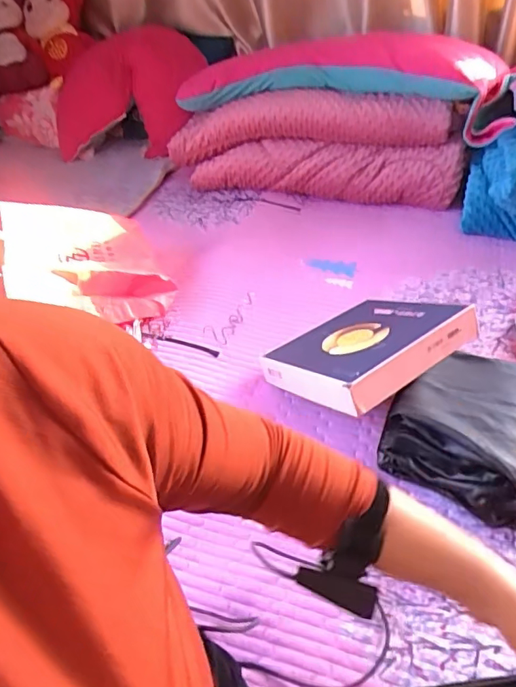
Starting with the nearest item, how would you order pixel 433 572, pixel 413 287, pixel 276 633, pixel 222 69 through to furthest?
pixel 433 572, pixel 276 633, pixel 413 287, pixel 222 69

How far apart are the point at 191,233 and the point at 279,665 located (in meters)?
0.96

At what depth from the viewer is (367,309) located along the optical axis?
0.90 meters

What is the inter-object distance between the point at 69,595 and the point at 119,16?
65.73 inches

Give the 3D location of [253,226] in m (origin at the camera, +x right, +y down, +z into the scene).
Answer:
(-0.011, -0.294, 1.251)

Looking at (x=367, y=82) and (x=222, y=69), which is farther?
(x=222, y=69)

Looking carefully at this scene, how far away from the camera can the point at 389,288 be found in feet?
3.44

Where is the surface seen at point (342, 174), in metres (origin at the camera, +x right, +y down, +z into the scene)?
(0.203, -0.409, 1.209)

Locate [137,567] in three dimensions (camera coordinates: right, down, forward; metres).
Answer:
(-0.055, 0.103, 0.230)

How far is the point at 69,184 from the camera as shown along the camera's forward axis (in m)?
1.60

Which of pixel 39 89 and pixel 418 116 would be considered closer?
pixel 418 116

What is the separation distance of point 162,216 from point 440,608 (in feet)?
3.53

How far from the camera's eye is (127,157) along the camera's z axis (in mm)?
1590

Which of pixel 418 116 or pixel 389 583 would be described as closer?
pixel 389 583

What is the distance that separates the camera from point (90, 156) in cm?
157.0

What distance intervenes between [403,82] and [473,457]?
0.91 m

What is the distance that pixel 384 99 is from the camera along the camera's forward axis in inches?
47.18

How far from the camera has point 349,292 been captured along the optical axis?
105.9 cm

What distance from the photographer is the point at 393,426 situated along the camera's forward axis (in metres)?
0.68

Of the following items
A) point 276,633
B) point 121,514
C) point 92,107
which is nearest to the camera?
point 121,514

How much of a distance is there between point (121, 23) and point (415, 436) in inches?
58.85

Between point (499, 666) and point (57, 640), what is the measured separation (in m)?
0.54

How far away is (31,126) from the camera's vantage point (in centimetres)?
161.1
